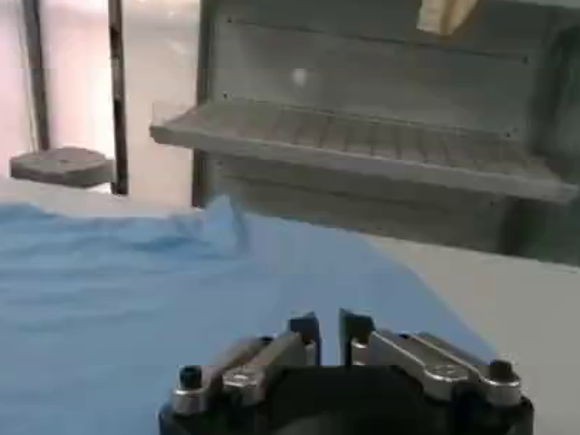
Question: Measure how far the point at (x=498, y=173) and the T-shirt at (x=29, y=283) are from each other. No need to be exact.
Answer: 0.89 meters

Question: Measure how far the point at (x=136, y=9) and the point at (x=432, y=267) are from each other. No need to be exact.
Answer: 1.23 meters

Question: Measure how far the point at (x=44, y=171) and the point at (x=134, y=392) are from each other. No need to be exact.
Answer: 1.38 meters

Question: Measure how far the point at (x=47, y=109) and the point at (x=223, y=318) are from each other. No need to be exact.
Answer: 1.73 meters

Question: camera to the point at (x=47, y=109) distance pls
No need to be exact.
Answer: 1.76 meters

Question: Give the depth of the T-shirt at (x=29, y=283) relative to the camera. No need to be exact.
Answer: 0.33 meters

